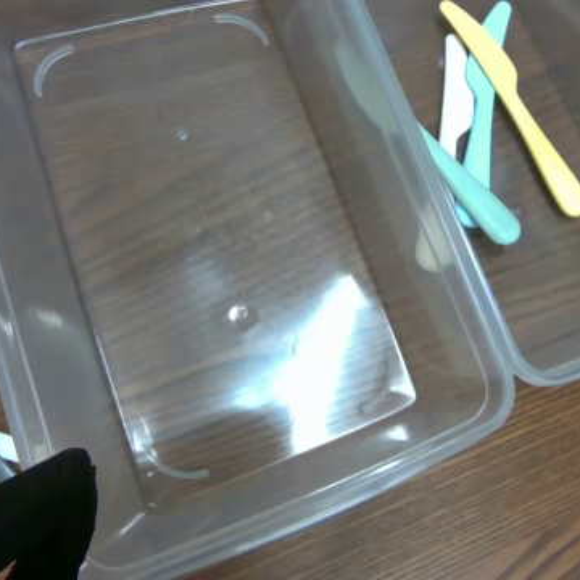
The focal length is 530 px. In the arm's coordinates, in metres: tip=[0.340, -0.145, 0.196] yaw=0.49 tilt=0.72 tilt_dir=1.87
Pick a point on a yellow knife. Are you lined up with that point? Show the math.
Yellow knife: at (564, 186)
Going straight down, the gripper lands at: (290, 443)
Error right in the picture ~ 0.171 m
Error up in the picture ~ 0.164 m
Picture right, in the arm's axes = (cos(yaw), sin(yaw)) = (cos(0.49), sin(0.49)) = (0.882, 0.471)
Picture up, in the arm's axes = (-sin(yaw), cos(yaw)) = (-0.471, 0.882)
Move = error right * picture right + error up * picture up = 0.171 * (0.882, 0.471) + 0.164 * (-0.471, 0.882) = (0.074, 0.225) m
Goal = tip + move = (0.340, -0.145) + (0.074, 0.225) = (0.414, 0.080) m
Distance to move = sqrt(0.074**2 + 0.225**2) = 0.237 m
Lined up (within 0.02 m)? 0.237 >= 0.02, so no
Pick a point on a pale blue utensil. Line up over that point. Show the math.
Pale blue utensil: at (500, 224)
Going straight down, the gripper lands at: (290, 443)
Error right in the picture ~ 0.123 m
Error up in the picture ~ 0.131 m
Picture right, in the arm's axes = (cos(yaw), sin(yaw)) = (cos(0.49), sin(0.49)) = (0.882, 0.471)
Picture up, in the arm's axes = (-sin(yaw), cos(yaw)) = (-0.471, 0.882)
Move = error right * picture right + error up * picture up = 0.123 * (0.882, 0.471) + 0.131 * (-0.471, 0.882) = (0.047, 0.173) m
Goal = tip + move = (0.340, -0.145) + (0.047, 0.173) = (0.387, 0.028) m
Distance to move = sqrt(0.047**2 + 0.173**2) = 0.179 m
Lined up before the move (within 0.02 m)? 0.179 >= 0.02, so no
